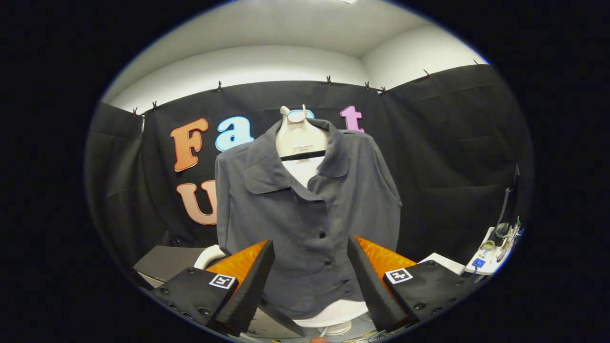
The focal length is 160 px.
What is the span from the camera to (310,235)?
307 millimetres

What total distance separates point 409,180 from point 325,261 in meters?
1.045

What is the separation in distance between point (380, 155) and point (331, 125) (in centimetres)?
14.5

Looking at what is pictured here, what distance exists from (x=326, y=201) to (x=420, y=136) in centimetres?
104.7

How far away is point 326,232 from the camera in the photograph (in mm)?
317

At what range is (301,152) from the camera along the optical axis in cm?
31.8

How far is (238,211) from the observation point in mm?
277

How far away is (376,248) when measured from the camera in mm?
110

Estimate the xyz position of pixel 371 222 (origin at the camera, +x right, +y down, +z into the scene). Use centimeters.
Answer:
(15.0, 12.4, 34.1)

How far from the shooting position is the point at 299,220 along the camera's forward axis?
0.989 feet

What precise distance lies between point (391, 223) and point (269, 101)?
1005 millimetres

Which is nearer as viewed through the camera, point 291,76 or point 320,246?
point 320,246

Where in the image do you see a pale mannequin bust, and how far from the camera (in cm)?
(300, 136), 32.6 cm

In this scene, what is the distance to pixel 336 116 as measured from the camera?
39.23 inches

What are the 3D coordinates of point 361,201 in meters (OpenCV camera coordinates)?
(0.119, 0.062, 0.338)

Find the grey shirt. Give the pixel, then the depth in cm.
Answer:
(305, 209), 30.3 cm

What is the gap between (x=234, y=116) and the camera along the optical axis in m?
0.841

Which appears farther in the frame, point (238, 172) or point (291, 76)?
point (291, 76)

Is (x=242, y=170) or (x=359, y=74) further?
(x=359, y=74)
